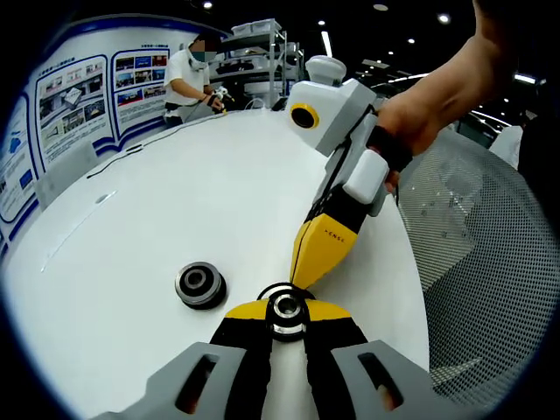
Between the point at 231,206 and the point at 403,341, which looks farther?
the point at 231,206

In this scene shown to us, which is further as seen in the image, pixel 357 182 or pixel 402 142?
pixel 402 142

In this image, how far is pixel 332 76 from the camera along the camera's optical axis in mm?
123

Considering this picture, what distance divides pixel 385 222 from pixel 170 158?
20.99 inches

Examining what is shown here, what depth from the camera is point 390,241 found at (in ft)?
0.64

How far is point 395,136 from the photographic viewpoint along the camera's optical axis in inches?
5.13

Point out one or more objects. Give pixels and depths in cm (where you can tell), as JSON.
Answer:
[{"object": "metal wheel", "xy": [286, 308], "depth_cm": 12.6}, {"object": "grey mesh chair", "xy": [472, 263]}]

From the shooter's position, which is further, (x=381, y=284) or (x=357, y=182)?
(x=381, y=284)

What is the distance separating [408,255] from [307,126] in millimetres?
176

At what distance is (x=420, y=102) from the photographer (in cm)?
11.2

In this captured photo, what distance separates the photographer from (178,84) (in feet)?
3.02

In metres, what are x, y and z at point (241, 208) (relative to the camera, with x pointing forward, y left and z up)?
(0.244, 0.055, 0.008)

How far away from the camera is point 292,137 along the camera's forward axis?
1.789 feet

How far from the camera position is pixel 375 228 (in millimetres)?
211

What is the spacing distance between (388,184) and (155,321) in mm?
241

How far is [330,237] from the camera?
0.10 m

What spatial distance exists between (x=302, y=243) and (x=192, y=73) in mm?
1623

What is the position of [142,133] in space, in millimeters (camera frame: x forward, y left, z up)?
(1657, 1767, 1020)
